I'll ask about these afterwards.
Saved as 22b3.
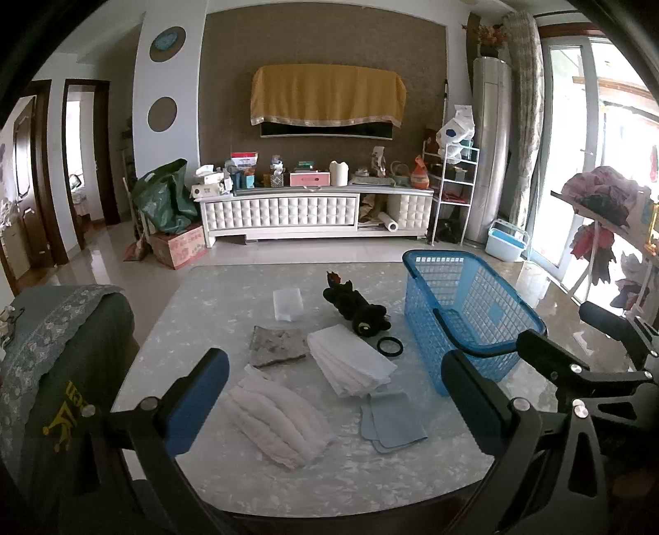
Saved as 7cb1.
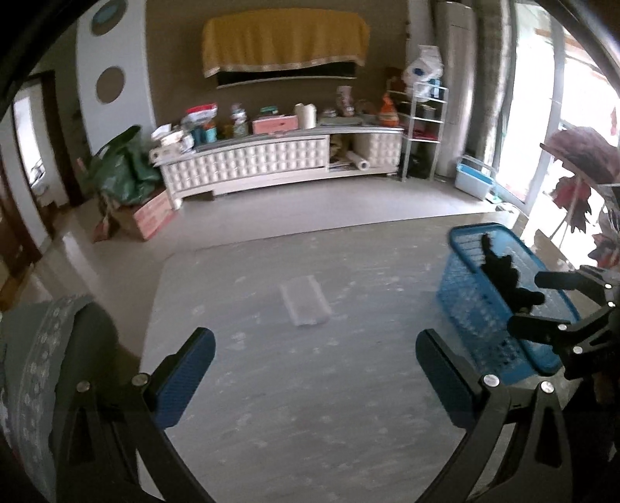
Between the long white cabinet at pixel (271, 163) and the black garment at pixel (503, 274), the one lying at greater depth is the long white cabinet.
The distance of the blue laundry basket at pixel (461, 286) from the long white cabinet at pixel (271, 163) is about 1.37 metres.
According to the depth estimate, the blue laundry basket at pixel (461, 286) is 0.31 metres from the camera.
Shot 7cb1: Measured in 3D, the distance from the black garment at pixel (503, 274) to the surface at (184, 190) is 1.63 metres.
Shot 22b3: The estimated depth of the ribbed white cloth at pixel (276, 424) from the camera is 0.27 metres.
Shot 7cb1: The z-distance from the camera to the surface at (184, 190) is 1.35 metres.
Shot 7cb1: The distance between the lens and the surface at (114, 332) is 0.43 metres.
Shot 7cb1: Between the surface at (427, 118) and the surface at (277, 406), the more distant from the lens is the surface at (427, 118).
